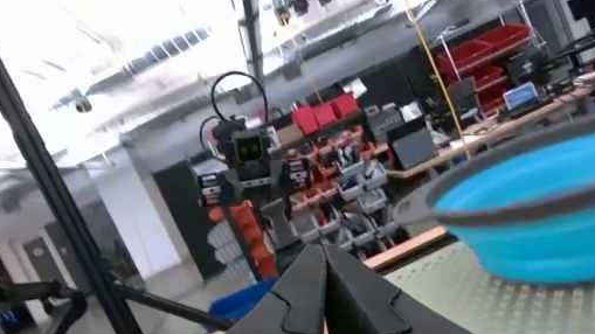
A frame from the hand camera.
The bowl seen at x=554, y=210, left or right of the fingertips, and how much? Use a full sentence.
=> Compared with the fingertips, the bowl seen at x=554, y=210 sits off to the side by 14.8 cm right.
Along the tool's pointing axis, how far past the tip is the bowl seen at x=554, y=210? Use a full sentence.
=> The gripper's remaining advance to be level with the bowl seen at x=554, y=210 is 10.6 cm.
